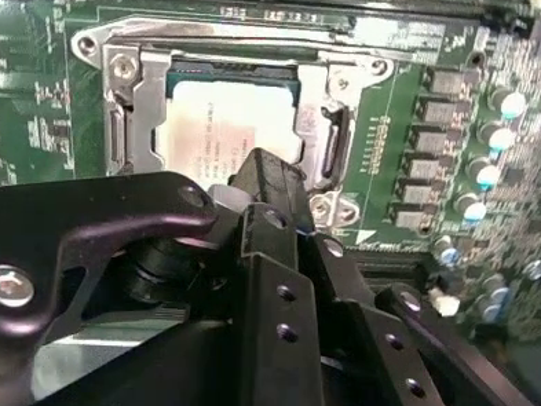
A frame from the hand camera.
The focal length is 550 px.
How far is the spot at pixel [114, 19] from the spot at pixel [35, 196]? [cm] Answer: 10.1
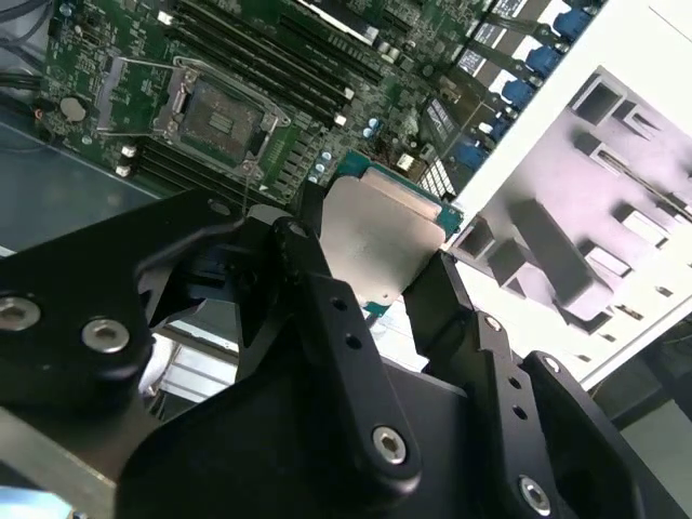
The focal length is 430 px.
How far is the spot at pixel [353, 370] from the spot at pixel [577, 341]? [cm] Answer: 53.1
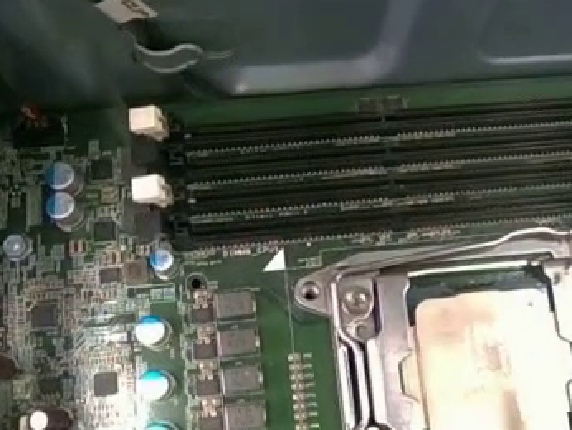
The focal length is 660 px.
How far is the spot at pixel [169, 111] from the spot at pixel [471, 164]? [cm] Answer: 9.5
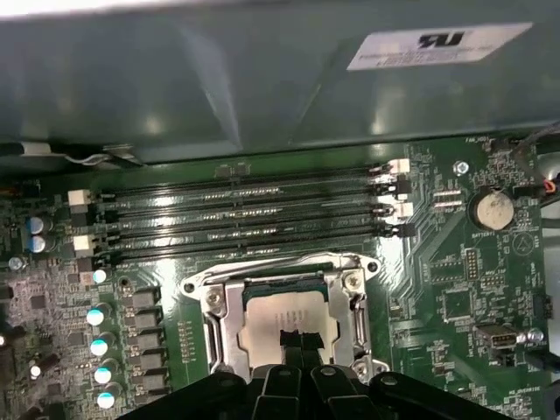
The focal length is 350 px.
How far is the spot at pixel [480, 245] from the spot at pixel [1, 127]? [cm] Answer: 21.6
